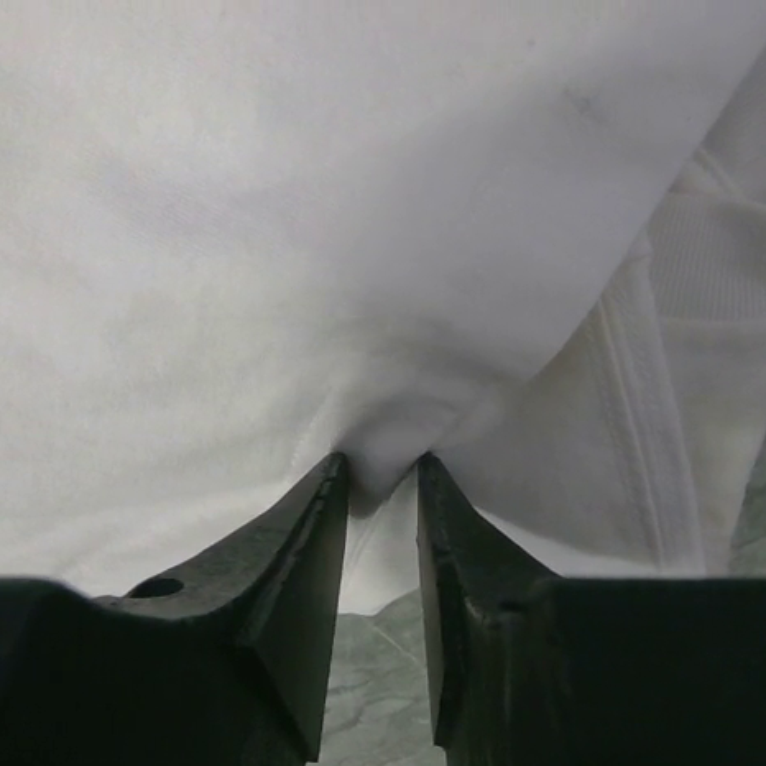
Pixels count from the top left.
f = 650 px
**How far into the scene is the white cloth seen at 196,247, counting from the camera? Tell me briefly.**
Its depth is about 119 mm.

**Which direction, left or right, aligns the end effector with the white cloth seen at 196,247? Tell me briefly.**
Left, I think.

